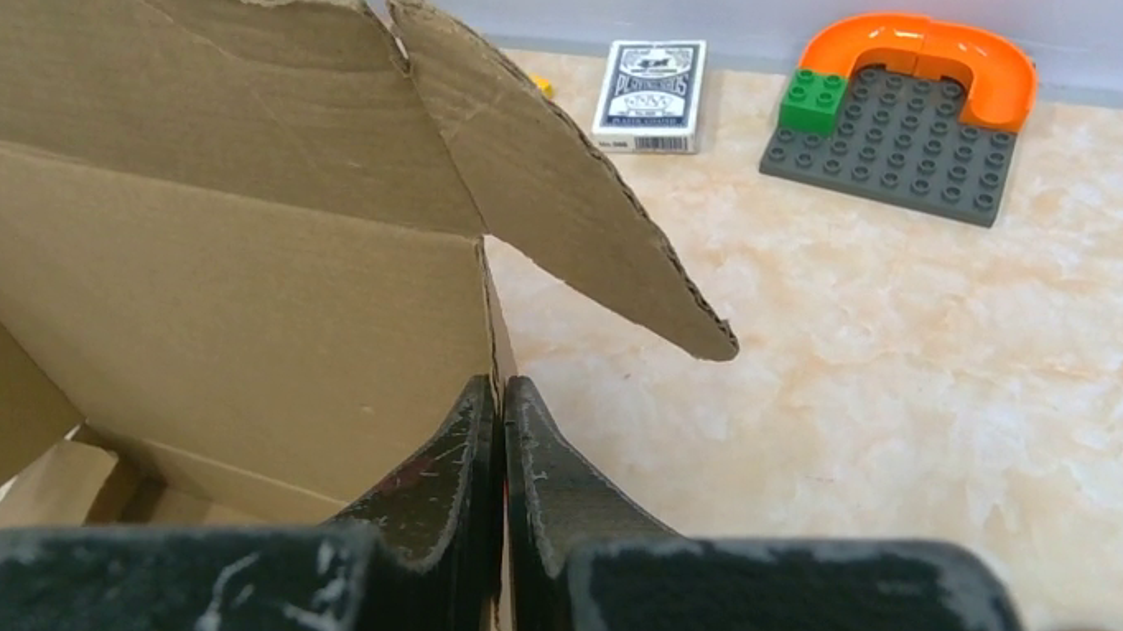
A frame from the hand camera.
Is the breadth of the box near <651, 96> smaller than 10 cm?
yes
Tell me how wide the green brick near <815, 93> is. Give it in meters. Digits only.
0.030
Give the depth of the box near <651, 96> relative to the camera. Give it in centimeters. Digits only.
46.3
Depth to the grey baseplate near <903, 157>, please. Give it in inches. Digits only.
16.1
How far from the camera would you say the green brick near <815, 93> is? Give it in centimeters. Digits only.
42.5
